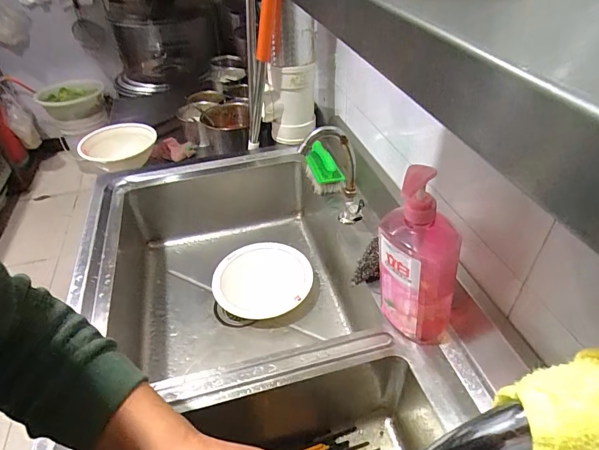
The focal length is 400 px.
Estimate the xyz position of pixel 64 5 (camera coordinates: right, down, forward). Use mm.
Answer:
(-1353, -1262, 2286)

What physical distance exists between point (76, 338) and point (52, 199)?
2.371m

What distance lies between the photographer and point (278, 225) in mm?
1023

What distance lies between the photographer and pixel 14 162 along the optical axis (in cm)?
236.7

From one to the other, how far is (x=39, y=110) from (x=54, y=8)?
587 millimetres

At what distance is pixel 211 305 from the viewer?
85.4 centimetres

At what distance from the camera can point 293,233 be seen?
99.9cm

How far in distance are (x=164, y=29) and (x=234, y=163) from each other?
131.9 centimetres

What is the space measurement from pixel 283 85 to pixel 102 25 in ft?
6.231

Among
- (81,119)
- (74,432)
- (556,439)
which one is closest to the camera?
(556,439)

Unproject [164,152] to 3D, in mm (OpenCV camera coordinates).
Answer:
(-398, -212, 1169)

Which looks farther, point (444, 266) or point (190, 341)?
point (190, 341)

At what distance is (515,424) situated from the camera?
0.139 metres

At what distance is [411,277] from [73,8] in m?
2.654

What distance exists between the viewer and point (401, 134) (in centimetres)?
106.6

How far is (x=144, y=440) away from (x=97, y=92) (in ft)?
8.002

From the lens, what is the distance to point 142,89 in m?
1.703

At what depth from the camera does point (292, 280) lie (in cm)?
84.4

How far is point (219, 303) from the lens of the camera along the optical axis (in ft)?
2.633

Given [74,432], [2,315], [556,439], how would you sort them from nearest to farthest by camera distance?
[556,439] → [2,315] → [74,432]

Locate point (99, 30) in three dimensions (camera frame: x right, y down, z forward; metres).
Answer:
(-1.123, -1.091, 2.228)

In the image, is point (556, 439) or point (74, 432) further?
point (74, 432)
